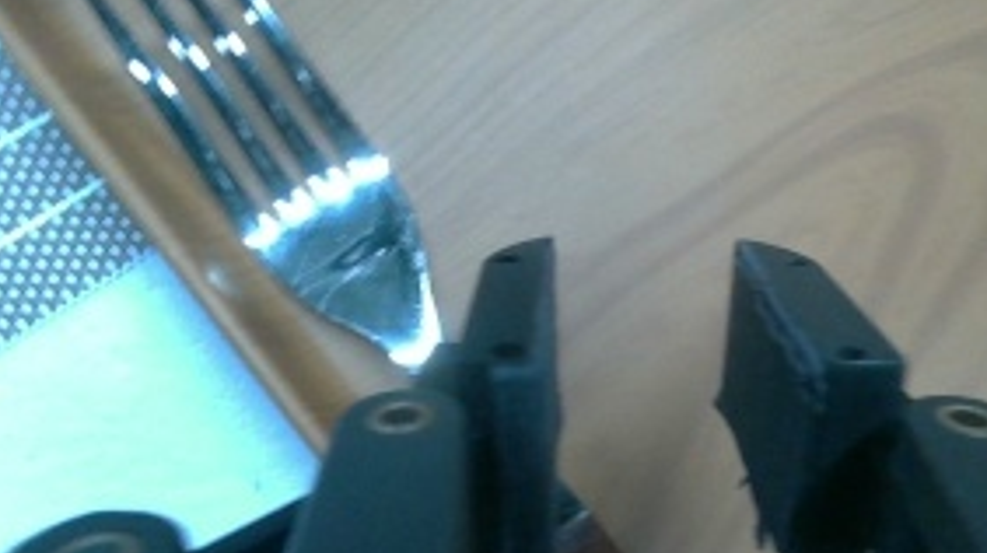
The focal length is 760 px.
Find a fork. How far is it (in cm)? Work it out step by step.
Location: (316, 204)
Opposite edges: (210, 186), (330, 95)
Size in the image = sqrt((330 - 210)**2 + (186 - 95)**2) = 151 px
Actual size ~ 2.3 cm
Depth = focal length * actual size / size in the image = 760 * 2.3 / 151 = 11.6 cm
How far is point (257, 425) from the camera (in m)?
0.12
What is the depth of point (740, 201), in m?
0.13
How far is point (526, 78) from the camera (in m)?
0.13
